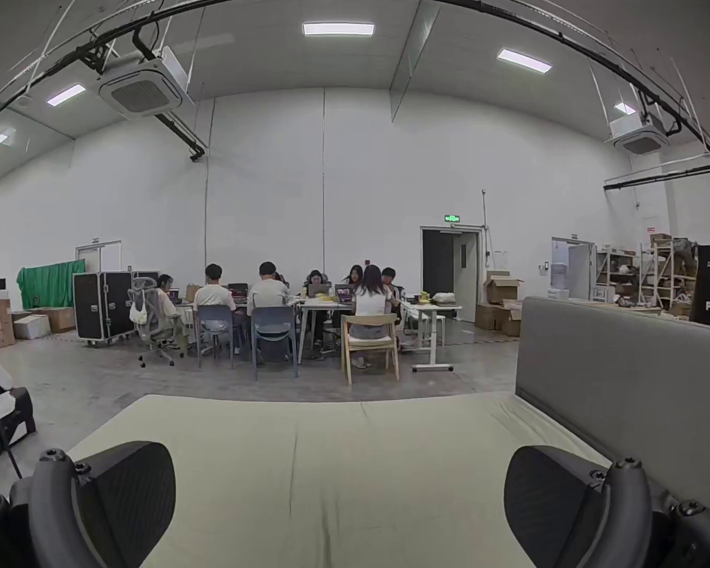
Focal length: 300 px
Work out which of the point at 555,211 and the point at 126,95 is closer to the camera.
Answer:
point at 126,95
Determine whether the point at 479,121 or the point at 507,355 is closer to the camera.
Answer:
point at 507,355
Is the gap between the camera and the point at 248,322 smaller than 200 cm? Reply YES or NO.
Answer:
NO
Assess if the point at 155,198 is at a larger distance from the camera than the point at 466,351. Reply YES or NO.
Answer:
YES
